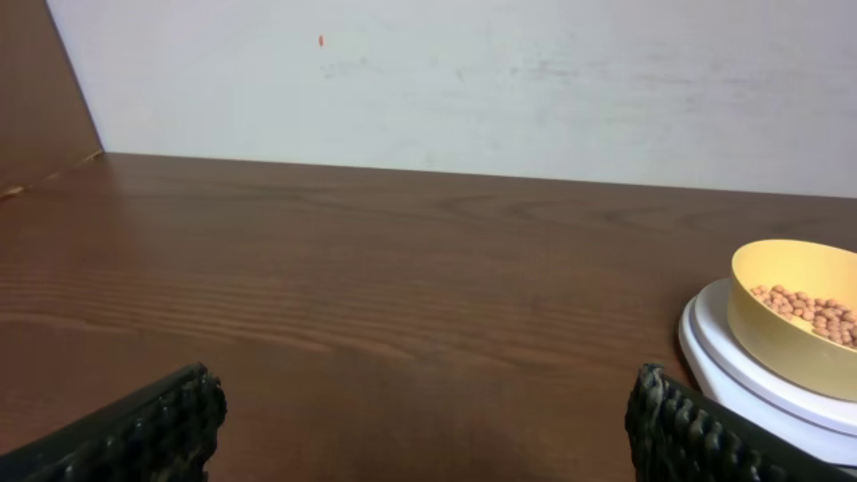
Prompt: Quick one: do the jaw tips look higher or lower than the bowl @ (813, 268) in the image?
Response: The jaw tips are lower in the image.

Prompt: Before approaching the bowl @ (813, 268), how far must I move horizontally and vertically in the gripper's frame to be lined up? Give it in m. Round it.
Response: You'd move 0.27 m right and 0.08 m down.

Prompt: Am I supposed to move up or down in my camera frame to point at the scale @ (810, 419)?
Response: That's a move down.

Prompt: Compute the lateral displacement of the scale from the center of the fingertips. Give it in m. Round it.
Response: 0.22 m right to line up with the scale.

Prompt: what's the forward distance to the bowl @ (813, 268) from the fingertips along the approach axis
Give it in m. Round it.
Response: 0.20 m in the pointing direction.

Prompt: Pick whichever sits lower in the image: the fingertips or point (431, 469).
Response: Point (431, 469) is lower in the image.

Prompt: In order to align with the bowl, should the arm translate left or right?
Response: right

